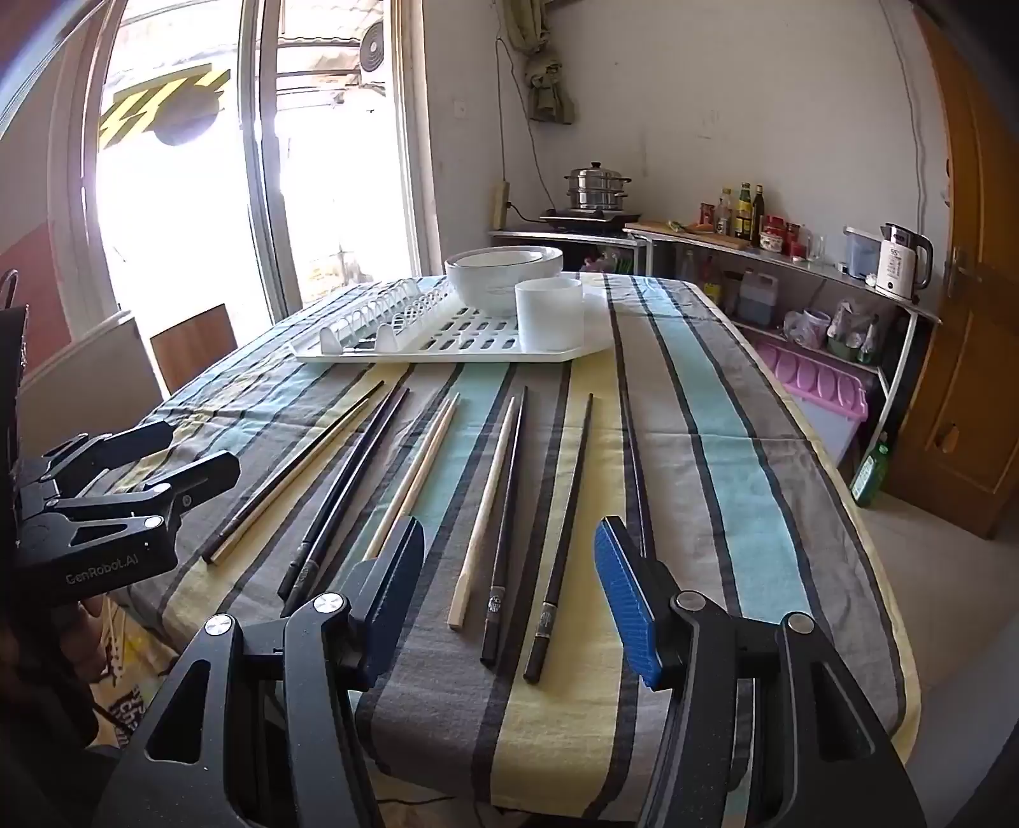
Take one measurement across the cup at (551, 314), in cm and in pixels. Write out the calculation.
True size ≈ 6.5 cm
Edges: (517, 317), (583, 312)
Size in the image = √((583 - 517)² + (317 - 312)²) = 66 px
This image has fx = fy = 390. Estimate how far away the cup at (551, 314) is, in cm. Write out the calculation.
Depth = focal length · true size / size in the image = 390 · 6.5 / 66 = 38.4 cm
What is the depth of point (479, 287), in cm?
44.8
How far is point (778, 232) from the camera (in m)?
1.129
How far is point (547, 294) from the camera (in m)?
0.347
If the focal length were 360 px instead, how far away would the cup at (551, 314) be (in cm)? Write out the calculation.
Depth = focal length · true size / size in the image = 360 · 6.5 / 66 = 35.5 cm
